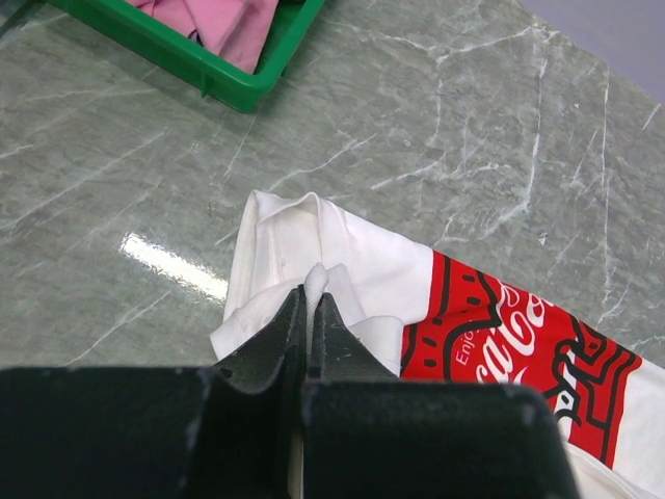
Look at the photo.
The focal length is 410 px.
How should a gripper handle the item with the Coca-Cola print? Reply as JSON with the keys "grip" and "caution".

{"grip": "pinch a raised fold of the fabric between the fingers", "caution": "lift slowly so the soft cloth doesn't slip or snag"}

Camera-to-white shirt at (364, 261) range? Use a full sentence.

Measured from the camera, the white shirt at (364, 261) is 0.354 metres away.

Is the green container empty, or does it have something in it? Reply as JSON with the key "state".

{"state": "has something in it"}

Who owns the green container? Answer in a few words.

Can't tell from the photo.

